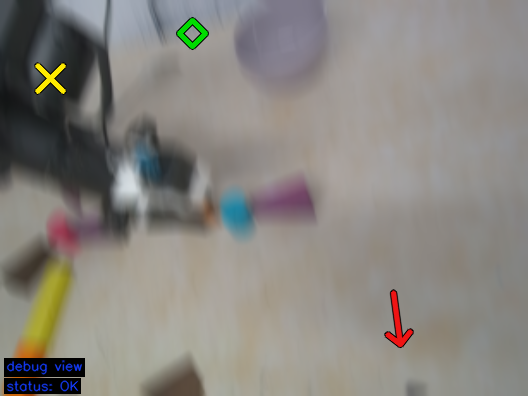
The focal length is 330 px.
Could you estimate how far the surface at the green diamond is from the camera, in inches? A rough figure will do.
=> ~22 in.
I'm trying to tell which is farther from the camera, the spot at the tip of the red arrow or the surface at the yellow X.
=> The spot at the tip of the red arrow.
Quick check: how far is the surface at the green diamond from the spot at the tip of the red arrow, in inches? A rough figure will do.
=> ~20 in.
